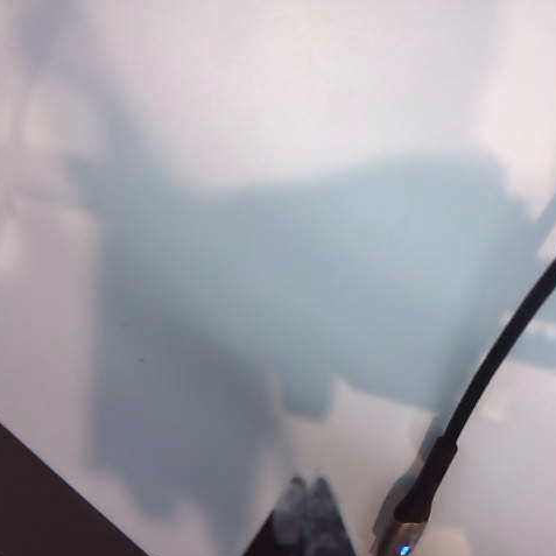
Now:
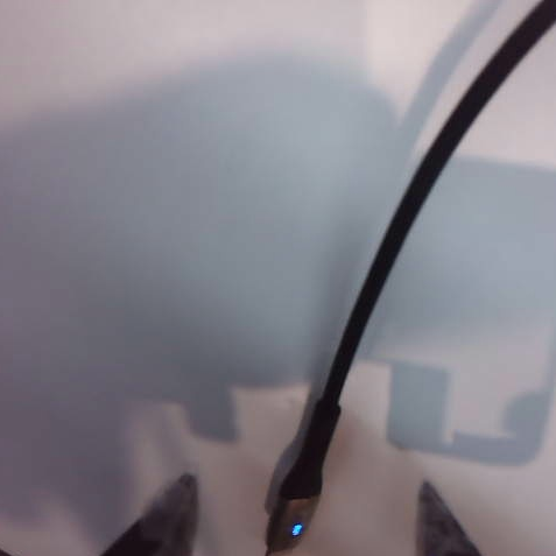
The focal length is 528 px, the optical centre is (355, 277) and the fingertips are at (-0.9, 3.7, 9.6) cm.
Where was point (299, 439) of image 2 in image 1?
[415, 466]
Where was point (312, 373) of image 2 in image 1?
[435, 410]
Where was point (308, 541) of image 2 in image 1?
out of view
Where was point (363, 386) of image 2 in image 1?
[477, 432]
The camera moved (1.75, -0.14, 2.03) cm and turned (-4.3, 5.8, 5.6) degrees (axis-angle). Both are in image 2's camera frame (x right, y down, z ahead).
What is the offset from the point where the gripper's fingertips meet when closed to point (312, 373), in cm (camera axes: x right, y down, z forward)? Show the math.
Match in image 1: (435, 410)
Lens distortion: small
Without the rotation = (435, 410) rotated by (4.3, -5.8, -5.6) degrees = (391, 362)
Parallax in x = 391 - 312 = 79 px
Pixels from centre = 391 - 355 = 36 px
Depth = (focal length * move right - pixels from centre * move ahead) / parallax = (528 * 1.75 - 36 * 2.03) / 79 = (924 - 73.08) / 79 = 850.92 / 79 = 10.8 cm
Right of the camera = (x - centre x) * depth / focal length = (312 - 355) * 10.8 / 528 = -0.9 cm
Down from the camera = (y - centre y) * depth / focal length = (373 - 277) * 10.8 / 528 = 2.0 cm
Offset = (right, down, depth) - fingertips = (-0.9, 2.0, 10.8) - (-0.9, 3.7, 9.6) = (0.0, -1.7, 1.2) cm
Is that point where the fingertips would close? no
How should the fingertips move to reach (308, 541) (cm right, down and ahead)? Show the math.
Match in image 1: out of view, so can't triangulate
Depth: about 13.7 cm
Right of the camera = (x - centre x) * depth / focal length = (308 - 355) * 13.7 / 528 = -1.2 cm
Down from the camera = (y - centre y) * depth / focal length = (541 - 277) * 13.7 / 528 = 6.8 cm
Offset = (right, down, depth) - fingertips = (-1.2, 6.8, 13.7) - (-0.9, 3.7, 9.6) = (-0.3, 3.1, 4.1) cm
Is that point where the fingertips would close? no
